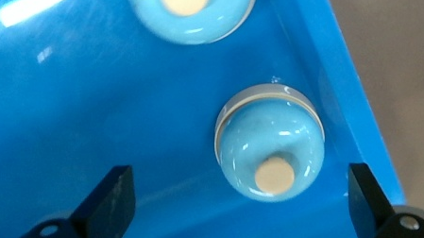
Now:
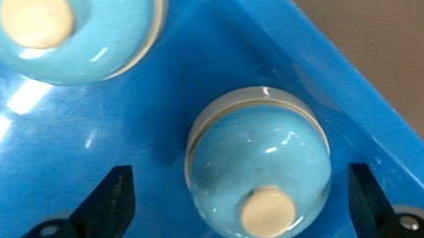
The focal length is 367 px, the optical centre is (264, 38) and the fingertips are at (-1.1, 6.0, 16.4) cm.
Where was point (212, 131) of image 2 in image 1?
[248, 108]
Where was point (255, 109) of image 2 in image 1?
[283, 101]
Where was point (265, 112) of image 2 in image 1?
[290, 107]
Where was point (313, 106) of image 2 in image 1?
[321, 115]
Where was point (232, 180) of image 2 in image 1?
[254, 146]
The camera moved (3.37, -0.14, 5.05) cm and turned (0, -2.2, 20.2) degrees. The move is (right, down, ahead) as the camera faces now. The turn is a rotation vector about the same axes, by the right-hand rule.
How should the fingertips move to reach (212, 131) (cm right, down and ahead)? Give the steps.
In image 1: (248, 108)
Lens distortion: small
With the camera's turn undone = (248, 108) rotated by (0, 2.2, -20.2) degrees = (287, 107)
Parallax in x = 287 − 212 = 75 px
Pixels from centre = 287 − 264 = 23 px
Depth = (focal length × move right − pixels from centre × move ahead) / parallax = (367 × 3.37 − 23 × 5.05) / 75 = (1236.79 − 116.15) / 75 = 1120.64 / 75 = 14.9 cm
Right of the camera = (x − centre x) × depth / focal length = (212 − 264) × 14.9 / 367 = -2.1 cm
Down from the camera = (y − centre y) × depth / focal length = (131 − 38) × 14.9 / 367 = 3.8 cm
Offset = (right, down, depth) − fingertips = (-2.1, 3.8, 14.9) − (-1.1, 6.0, 16.4) = (-1.0, -2.2, -1.5) cm
Between the fingers? no
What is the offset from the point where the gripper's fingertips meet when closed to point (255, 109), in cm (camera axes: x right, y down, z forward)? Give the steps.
In image 1: (283, 101)
Lens distortion: small
With the camera's turn undone = (283, 101) rotated by (0, 2.2, -20.2) degrees = (318, 88)
Parallax in x = 318 − 255 = 63 px
Pixels from centre = 318 − 264 = 54 px
Depth = (focal length × move right − pixels from centre × move ahead) / parallax = (367 × 3.37 − 54 × 5.05) / 63 = (1236.79 − 272.7) / 63 = 964.09 / 63 = 15.3 cm
Right of the camera = (x − centre x) × depth / focal length = (255 − 264) × 15.3 / 367 = -0.4 cm
Down from the camera = (y − centre y) × depth / focal length = (109 − 38) × 15.3 / 367 = 3.0 cm
Offset = (right, down, depth) − fingertips = (-0.4, 3.0, 15.3) − (-1.1, 6.0, 16.4) = (0.7, -3.0, -1.1) cm
Between the fingers? no
